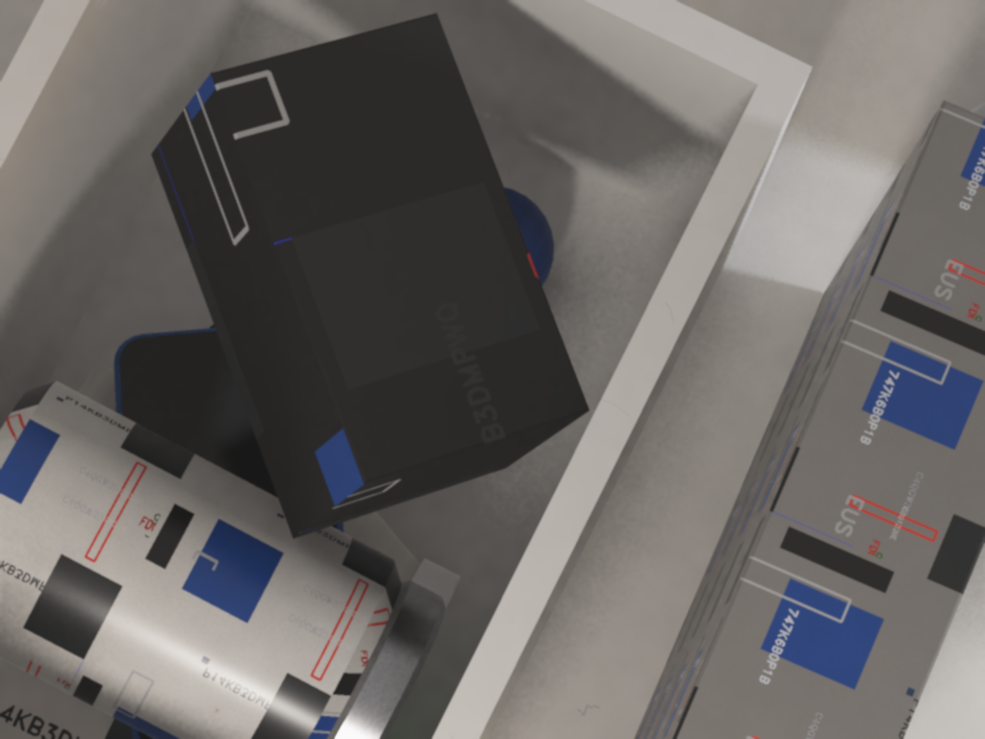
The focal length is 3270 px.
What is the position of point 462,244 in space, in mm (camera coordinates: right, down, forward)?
(-8, -35, 912)

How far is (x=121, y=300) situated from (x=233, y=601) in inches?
8.47

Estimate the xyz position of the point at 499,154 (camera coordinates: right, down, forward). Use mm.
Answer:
(2, -74, 1129)

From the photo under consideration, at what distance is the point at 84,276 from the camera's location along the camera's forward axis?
1090 mm

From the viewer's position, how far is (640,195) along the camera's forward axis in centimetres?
111.9

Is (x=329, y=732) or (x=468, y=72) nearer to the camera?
(x=329, y=732)

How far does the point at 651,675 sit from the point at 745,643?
29.0 cm

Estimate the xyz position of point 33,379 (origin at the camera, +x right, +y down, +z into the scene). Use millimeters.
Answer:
(-153, 3, 1089)

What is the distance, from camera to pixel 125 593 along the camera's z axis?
929mm

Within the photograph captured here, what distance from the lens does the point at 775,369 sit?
3.679 ft

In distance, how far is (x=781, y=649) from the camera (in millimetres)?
818

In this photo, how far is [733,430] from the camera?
1118mm

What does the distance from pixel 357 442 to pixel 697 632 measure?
126 mm

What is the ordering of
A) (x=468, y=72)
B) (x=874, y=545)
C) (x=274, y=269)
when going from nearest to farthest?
(x=874, y=545)
(x=274, y=269)
(x=468, y=72)

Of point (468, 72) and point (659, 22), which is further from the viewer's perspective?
point (468, 72)

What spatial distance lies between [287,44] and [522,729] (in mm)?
250

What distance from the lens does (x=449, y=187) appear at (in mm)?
915

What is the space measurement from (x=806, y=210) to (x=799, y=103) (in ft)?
0.124

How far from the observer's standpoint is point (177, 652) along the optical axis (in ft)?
3.057

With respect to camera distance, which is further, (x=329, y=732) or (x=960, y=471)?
(x=329, y=732)

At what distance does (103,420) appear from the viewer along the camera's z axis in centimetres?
95.3

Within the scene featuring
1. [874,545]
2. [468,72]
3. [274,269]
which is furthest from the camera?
[468,72]

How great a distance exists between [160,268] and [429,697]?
173 mm
